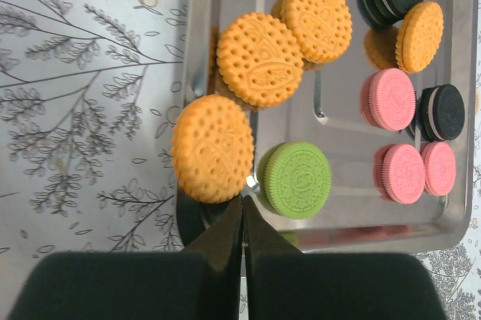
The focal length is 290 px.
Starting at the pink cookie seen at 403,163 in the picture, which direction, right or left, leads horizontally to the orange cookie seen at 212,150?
left
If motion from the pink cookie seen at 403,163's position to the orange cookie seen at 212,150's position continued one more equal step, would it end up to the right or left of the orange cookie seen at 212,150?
left
